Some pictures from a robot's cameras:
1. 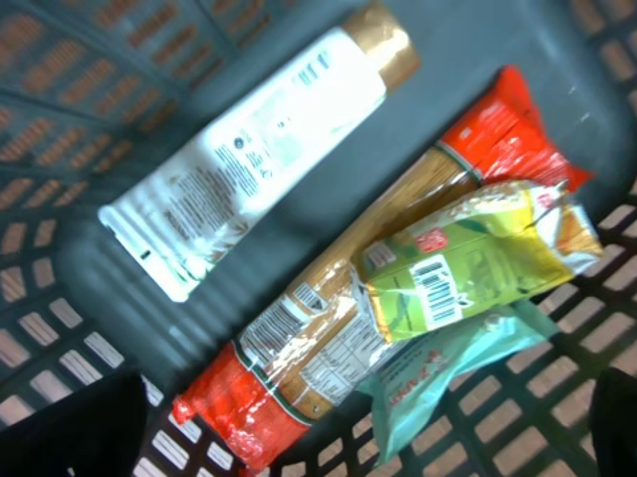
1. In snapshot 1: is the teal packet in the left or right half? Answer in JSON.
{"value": "right"}
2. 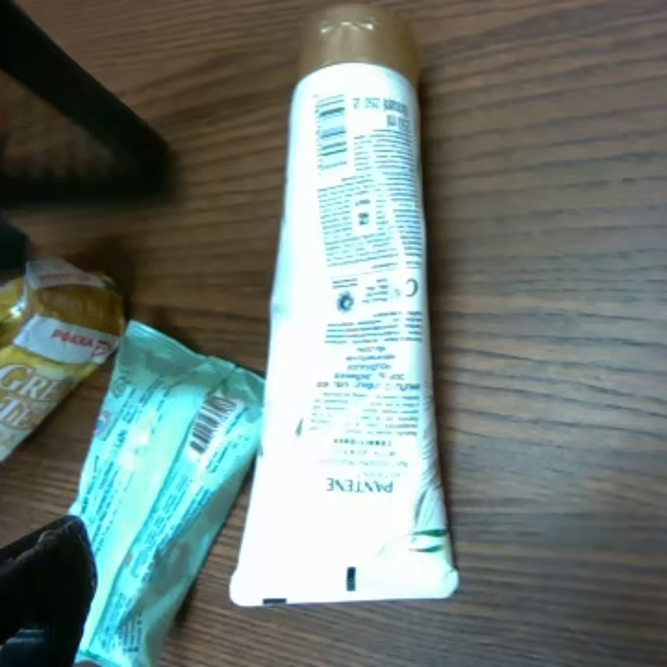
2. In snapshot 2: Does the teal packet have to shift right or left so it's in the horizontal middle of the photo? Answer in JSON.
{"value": "right"}
